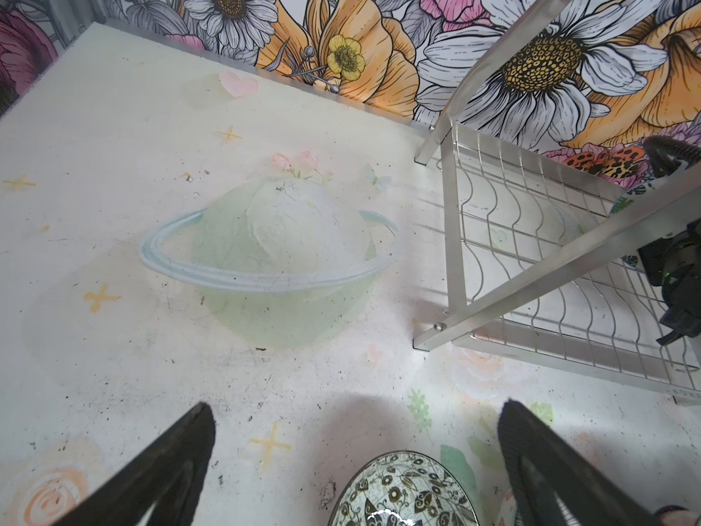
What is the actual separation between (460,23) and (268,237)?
1.227 ft

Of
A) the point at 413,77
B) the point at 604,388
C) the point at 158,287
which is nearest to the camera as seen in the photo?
the point at 158,287

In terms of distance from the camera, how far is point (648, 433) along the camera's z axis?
35.4 cm

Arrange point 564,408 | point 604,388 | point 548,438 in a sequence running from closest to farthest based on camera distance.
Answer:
point 548,438
point 564,408
point 604,388

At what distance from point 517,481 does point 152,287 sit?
11.79 inches

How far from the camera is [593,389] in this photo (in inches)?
14.12

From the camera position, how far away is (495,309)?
8.70 inches

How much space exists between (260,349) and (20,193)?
25.8 cm

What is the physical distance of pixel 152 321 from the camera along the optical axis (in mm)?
265

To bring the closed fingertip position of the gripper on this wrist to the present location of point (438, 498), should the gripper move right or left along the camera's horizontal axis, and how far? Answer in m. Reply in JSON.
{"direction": "right", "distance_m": 0.068}

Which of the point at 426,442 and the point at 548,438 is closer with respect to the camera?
the point at 548,438

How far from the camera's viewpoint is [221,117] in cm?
38.0

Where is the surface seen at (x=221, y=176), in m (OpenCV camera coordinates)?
(-0.149, -0.094, 0.344)

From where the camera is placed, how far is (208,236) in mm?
310

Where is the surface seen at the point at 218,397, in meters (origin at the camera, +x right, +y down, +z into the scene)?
(-0.110, 0.105, 0.255)

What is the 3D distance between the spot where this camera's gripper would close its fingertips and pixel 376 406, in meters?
0.206

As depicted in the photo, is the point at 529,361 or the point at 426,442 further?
the point at 529,361

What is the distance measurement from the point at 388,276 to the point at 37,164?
369 mm

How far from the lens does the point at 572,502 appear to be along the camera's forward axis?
68 millimetres

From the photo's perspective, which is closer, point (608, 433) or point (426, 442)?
point (426, 442)

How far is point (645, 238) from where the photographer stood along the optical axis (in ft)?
0.444

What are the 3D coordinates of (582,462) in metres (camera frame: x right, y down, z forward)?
(0.055, 0.044, 0.069)

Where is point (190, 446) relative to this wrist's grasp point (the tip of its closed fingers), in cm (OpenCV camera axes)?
(-4.5, -0.2, -1.4)

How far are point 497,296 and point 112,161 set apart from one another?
39.1 cm

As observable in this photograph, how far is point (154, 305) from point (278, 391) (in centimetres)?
13.2

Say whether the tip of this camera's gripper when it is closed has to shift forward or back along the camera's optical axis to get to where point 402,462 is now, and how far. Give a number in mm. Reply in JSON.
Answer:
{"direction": "forward", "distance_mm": 133}

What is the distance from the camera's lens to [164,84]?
0.377 metres
